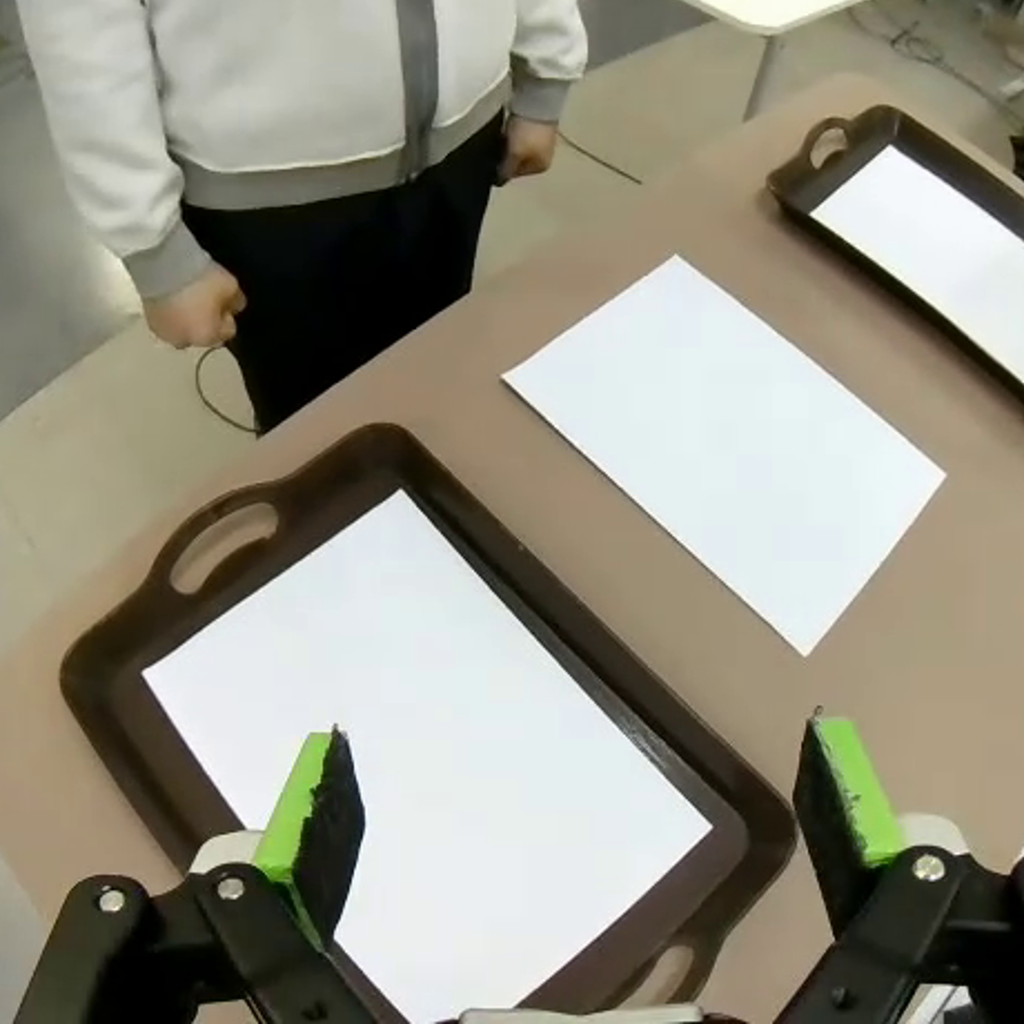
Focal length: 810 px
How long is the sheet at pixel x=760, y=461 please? Around 0.294 m
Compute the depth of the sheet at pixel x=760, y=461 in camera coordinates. Around 0.585 m
